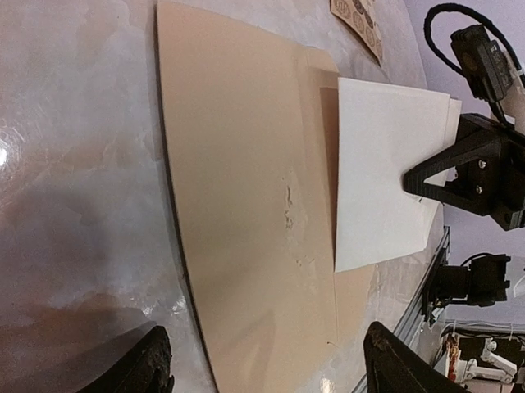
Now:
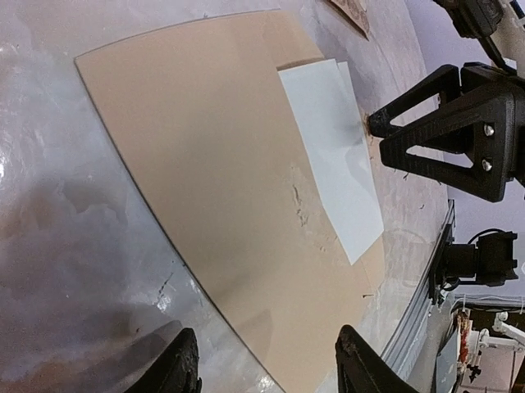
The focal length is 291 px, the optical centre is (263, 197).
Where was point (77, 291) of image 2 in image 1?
[139, 227]
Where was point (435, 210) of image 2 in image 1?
[431, 235]
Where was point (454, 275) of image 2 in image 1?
[446, 293]
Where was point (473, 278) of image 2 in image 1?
[465, 299]
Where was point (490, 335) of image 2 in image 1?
[478, 365]
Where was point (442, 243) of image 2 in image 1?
[436, 264]
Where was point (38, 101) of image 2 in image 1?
[130, 63]
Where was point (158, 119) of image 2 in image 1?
[220, 100]
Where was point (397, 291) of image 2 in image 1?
[393, 297]
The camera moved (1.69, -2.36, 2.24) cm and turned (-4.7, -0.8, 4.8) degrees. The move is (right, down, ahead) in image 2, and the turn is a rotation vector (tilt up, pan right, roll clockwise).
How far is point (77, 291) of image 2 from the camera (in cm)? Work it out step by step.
In image 1: (139, 227)
Lens distortion: too large to triangulate
Depth by eye ≈ 7.6 cm
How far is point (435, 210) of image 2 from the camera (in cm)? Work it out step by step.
In image 1: (431, 235)
Lens distortion: too large to triangulate
Depth by eye ≈ 43.0 cm
